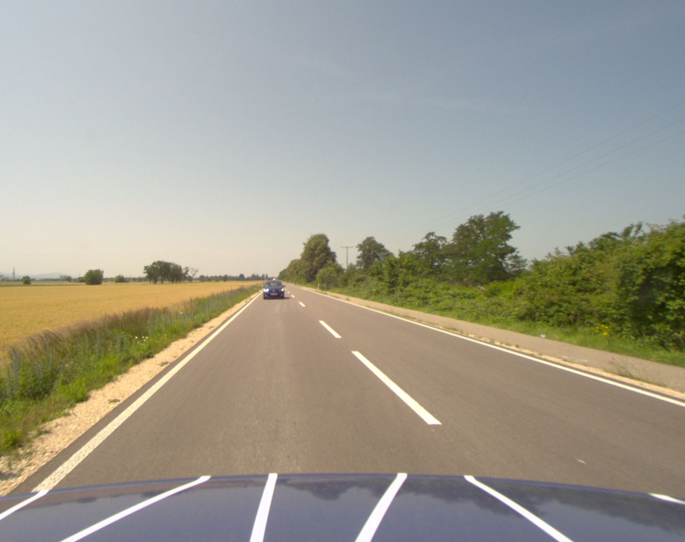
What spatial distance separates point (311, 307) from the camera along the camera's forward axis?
2173 centimetres

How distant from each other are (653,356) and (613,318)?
1.72 metres

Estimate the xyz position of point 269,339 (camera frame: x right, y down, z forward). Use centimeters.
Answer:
(-211, 191, 1038)

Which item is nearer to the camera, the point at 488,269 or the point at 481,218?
the point at 488,269

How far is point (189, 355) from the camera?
815cm

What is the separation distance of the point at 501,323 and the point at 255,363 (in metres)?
12.0

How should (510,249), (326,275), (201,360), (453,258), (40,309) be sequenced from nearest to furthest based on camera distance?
(201,360) < (40,309) < (510,249) < (326,275) < (453,258)

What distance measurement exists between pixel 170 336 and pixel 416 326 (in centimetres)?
844

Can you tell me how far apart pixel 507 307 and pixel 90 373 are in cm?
1689

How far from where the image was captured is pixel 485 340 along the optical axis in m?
12.7

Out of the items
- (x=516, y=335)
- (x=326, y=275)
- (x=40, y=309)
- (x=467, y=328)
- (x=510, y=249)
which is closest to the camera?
(x=516, y=335)

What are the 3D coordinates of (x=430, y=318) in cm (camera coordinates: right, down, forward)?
(390, 229, 1906)

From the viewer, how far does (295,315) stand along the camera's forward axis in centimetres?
1735

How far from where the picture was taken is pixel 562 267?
51.6ft

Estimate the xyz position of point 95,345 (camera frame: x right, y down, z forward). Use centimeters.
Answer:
(-570, 171, 784)

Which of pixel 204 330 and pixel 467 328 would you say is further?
pixel 467 328

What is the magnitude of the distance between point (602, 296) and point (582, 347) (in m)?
3.46

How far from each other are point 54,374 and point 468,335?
12049 mm

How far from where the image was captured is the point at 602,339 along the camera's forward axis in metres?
12.5

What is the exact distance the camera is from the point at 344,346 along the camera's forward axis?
9.36 m

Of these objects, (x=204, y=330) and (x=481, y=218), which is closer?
(x=204, y=330)

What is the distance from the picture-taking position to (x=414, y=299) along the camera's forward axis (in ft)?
88.0

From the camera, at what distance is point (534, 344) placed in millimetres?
12302
